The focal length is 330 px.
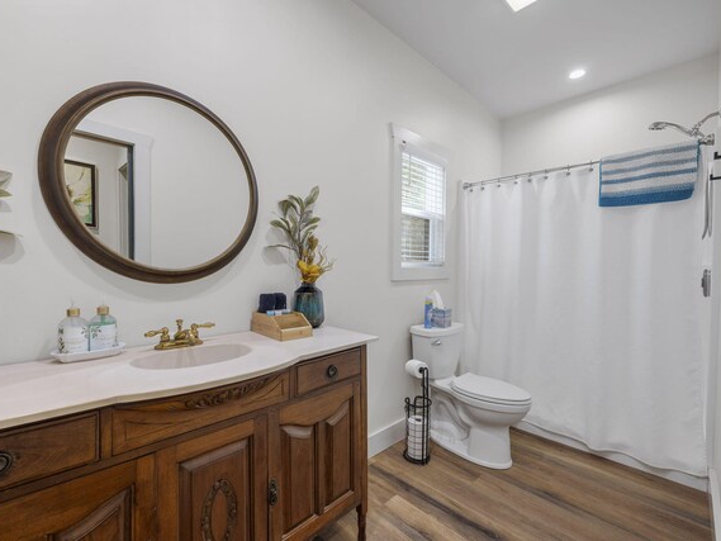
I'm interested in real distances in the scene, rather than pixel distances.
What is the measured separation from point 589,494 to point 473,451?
1.91ft

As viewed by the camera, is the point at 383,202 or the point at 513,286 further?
the point at 513,286

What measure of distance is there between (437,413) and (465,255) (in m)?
1.24

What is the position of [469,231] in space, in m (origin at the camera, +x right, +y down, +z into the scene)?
(0.89, -0.32, 2.75)

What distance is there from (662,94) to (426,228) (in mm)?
1966

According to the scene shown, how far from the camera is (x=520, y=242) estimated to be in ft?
8.24

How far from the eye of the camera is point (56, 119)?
1.00 meters

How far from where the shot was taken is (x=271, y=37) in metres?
1.55

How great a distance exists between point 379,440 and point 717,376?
172 centimetres

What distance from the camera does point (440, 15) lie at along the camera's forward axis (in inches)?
77.5

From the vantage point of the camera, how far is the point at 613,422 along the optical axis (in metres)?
2.11

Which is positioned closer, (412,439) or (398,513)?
(398,513)

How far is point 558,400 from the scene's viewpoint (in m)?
2.32

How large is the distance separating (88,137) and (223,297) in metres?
0.72

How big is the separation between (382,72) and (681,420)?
2.65 meters

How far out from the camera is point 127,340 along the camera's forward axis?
3.75 ft

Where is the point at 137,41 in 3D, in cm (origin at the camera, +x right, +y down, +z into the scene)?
(-81, -83, 117)

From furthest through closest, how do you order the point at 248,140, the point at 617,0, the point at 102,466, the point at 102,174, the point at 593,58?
the point at 593,58, the point at 617,0, the point at 248,140, the point at 102,174, the point at 102,466

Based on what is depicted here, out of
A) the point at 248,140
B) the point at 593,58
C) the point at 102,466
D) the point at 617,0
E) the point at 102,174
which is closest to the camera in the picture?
the point at 102,466

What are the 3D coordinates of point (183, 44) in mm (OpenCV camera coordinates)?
(-700, -887, 1277)

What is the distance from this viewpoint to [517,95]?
2.85m

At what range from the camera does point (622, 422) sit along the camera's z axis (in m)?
2.09
